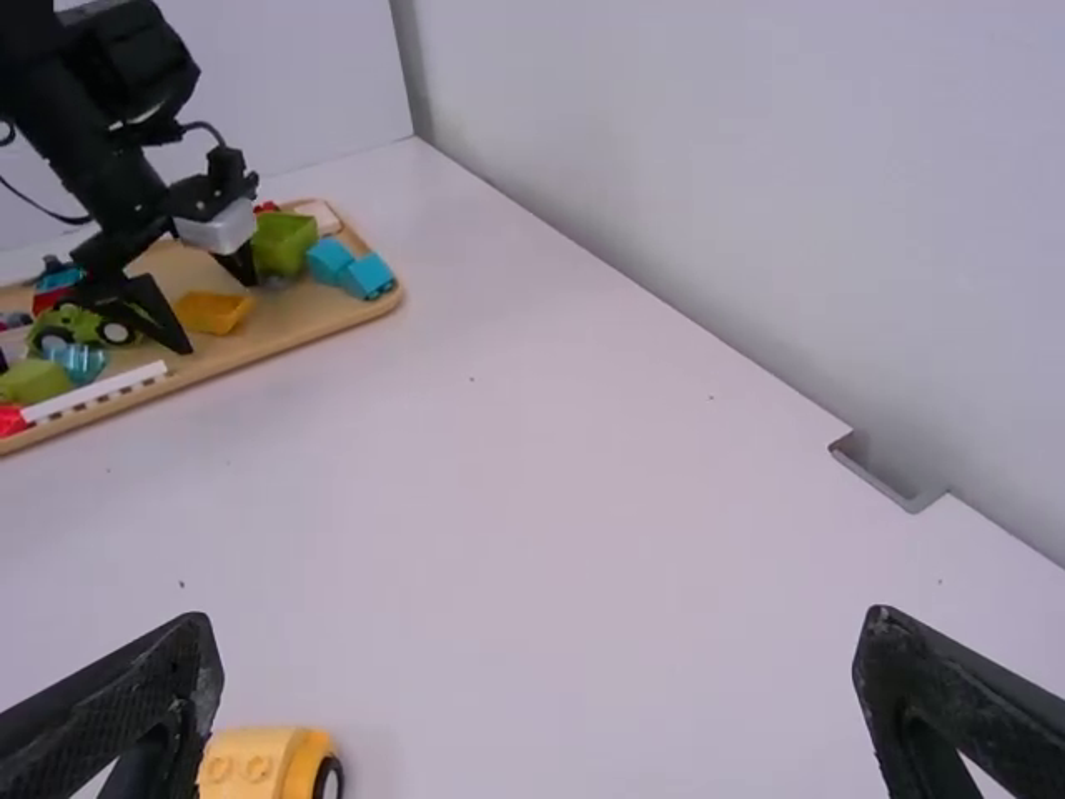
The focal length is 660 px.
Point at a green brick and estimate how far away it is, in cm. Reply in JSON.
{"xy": [285, 245], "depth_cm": 58.2}
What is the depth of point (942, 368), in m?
0.383
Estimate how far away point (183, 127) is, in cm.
48.2
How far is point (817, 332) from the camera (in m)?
0.454
